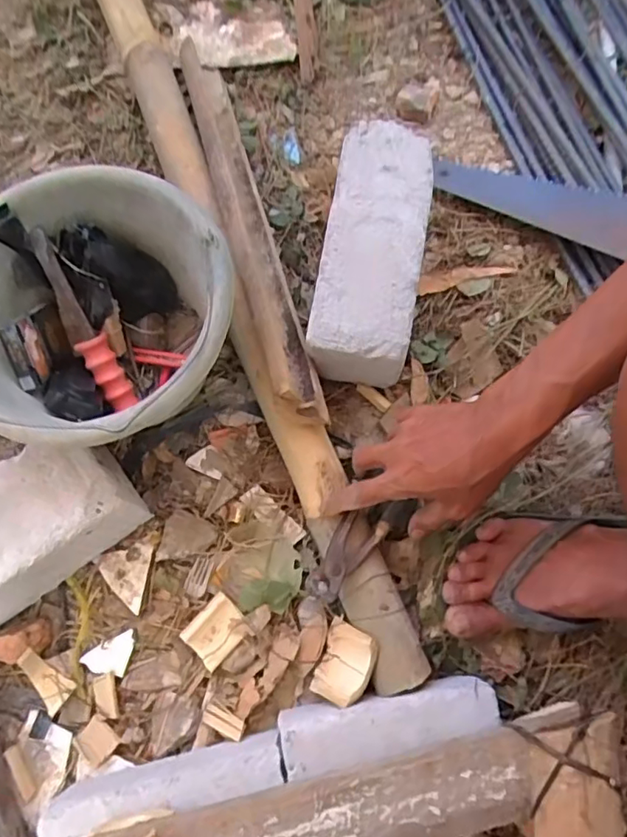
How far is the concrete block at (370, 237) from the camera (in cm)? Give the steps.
Edges: (394, 121), (350, 383)
Real size ~ 28.3 cm
Apparent size = sqrt((394 - 350)**2 + (383 - 121)**2) = 266 px
Focal length ~ 570 px
Depth = focal length * real size / apparent size = 570 * 28.3 / 266 = 60.6 cm
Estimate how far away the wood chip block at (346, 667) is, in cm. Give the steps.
Edges: (358, 629), (332, 703)
Real size ~ 7.2 cm
Apparent size = sqrt((358 - 332)**2 + (703 - 629)**2) = 78 px
Depth = focal length * real size / apparent size = 570 * 7.2 / 78 = 52.6 cm
